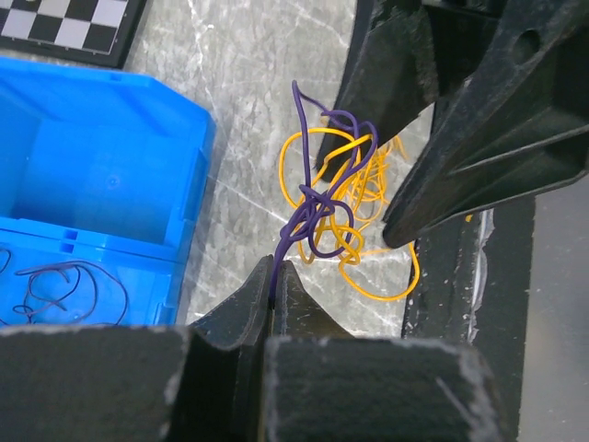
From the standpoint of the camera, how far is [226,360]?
43 millimetres

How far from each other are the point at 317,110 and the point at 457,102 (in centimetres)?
31.1

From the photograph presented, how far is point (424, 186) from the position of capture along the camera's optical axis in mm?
124

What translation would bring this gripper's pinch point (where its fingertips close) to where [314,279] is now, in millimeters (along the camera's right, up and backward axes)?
(28, -41, -229)

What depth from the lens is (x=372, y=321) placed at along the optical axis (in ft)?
1.204

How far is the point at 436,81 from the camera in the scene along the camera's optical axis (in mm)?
179

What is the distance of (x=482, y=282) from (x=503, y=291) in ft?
0.074

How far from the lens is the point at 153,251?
12.38 inches

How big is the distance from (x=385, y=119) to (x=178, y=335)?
0.543 ft

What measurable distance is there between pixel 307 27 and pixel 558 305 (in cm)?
41.2

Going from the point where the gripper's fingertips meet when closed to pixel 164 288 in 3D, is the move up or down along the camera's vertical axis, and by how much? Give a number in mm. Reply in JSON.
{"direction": "down", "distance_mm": 42}

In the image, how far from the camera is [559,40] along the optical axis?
9.3 centimetres

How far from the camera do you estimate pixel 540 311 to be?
358 millimetres

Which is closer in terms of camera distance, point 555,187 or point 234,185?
point 555,187

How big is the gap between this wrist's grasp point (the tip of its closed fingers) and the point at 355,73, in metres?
0.090

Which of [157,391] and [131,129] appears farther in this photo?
[131,129]

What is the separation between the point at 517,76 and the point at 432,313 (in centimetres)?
30.6

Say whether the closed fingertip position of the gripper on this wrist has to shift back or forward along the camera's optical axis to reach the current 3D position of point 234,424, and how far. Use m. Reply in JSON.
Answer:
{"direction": "back", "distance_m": 0.088}

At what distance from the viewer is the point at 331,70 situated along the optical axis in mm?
421

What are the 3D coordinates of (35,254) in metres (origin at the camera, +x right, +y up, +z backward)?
(-0.284, -0.034, -0.393)

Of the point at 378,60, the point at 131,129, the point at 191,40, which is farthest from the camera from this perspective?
the point at 191,40

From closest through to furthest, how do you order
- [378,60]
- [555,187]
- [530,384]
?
[555,187] → [378,60] → [530,384]

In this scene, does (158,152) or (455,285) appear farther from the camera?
(158,152)

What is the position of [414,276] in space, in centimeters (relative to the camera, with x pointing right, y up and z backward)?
(12.5, -5.5, -37.2)

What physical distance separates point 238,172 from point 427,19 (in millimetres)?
276

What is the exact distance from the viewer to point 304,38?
43.0cm

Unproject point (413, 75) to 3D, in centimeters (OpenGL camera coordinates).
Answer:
(5.7, 7.0, -17.0)
